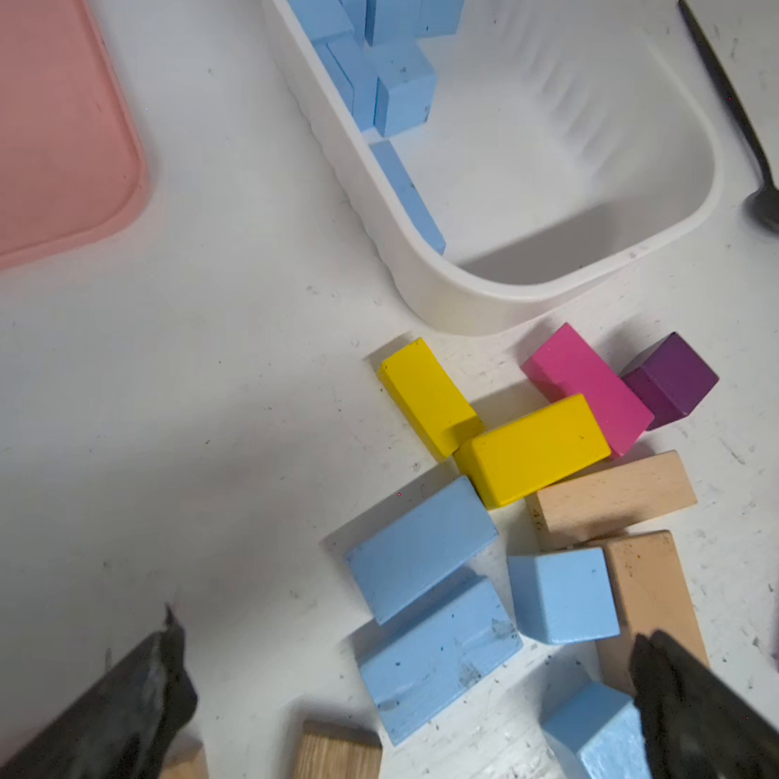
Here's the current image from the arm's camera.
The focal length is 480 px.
Q1. Shift the hand to face the blue block at 438,660: how much over and up or down (centimeters)?
A1. 1.3cm to the right; 8.4cm down

Q2. How far ahead of the fingertips, along the gripper's axis, is the blue block at 438,660 (centimeters)?
A2. 5.6cm

Q3. Does reaching the purple block at 670,376 mean moving the hand left or right?
A3. right

Q4. If the hand keeps moving straight where it points, how far until the fingertips are level with the purple block at 670,376 (centimeters)?
A4. 13.6cm

Q5. How far forward must the end effector still travel before its fingertips come level with the yellow block at 551,443 (centimeters)?
A5. 10.8cm

